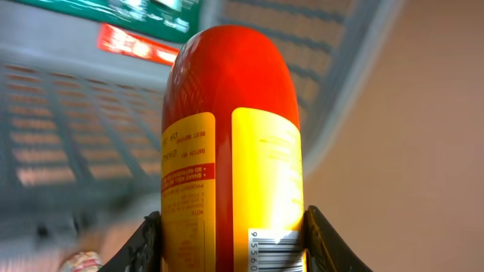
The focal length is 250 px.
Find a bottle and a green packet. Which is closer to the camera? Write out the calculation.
Bottle: at (232, 205), depth ≈ 7.7 cm
Green packet: at (163, 19), depth ≈ 33.4 cm
Comparison: 7.7 < 33.4
Answer: bottle
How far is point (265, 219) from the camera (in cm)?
7.8
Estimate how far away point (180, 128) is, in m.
0.09
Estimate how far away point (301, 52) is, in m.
0.31
